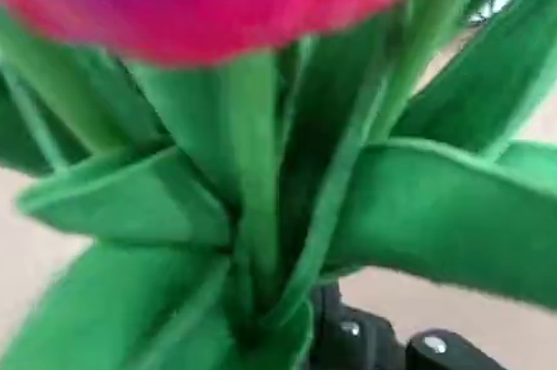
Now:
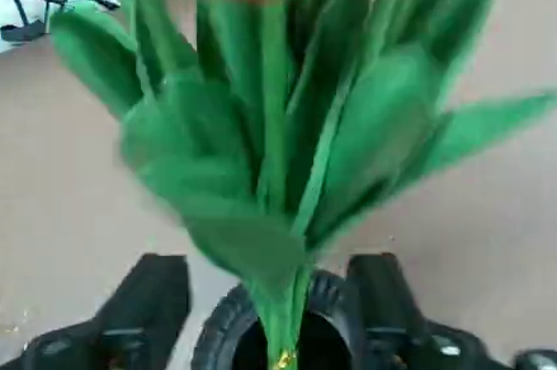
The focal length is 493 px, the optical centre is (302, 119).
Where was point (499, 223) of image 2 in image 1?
[458, 293]
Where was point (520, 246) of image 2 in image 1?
[466, 311]
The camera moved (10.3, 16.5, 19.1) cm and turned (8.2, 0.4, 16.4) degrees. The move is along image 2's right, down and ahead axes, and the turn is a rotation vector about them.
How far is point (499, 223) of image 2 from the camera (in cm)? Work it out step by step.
Match in image 1: (458, 293)
Lens distortion: small
Corrected for the turn = (458, 293) rotated by (-8.2, -0.4, -16.4) degrees = (518, 320)
Shift in y = 320 - 223 = 97 px
Pixels from centre = 320 - 119 = 201 px
Depth = (focal length * move down - pixels from centre * move ahead) / shift = (493 * 16.5 - 201 * 19.1) / 97 = (8134.5 - 3839.1) / 97 = 4295.4 / 97 = 44.3 cm
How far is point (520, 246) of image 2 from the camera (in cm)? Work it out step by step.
Match in image 1: (466, 311)
Lens distortion: small
Corrected for the turn = (466, 311) rotated by (-8.2, -0.4, -16.4) degrees = (533, 337)
Shift in y = 337 - 246 = 91 px
Pixels from centre = 337 - 119 = 218 px
Depth = (focal length * move down - pixels from centre * move ahead) / shift = (493 * 16.5 - 218 * 19.1) / 91 = (8134.5 - 4163.8) / 91 = 3970.7 / 91 = 43.6 cm
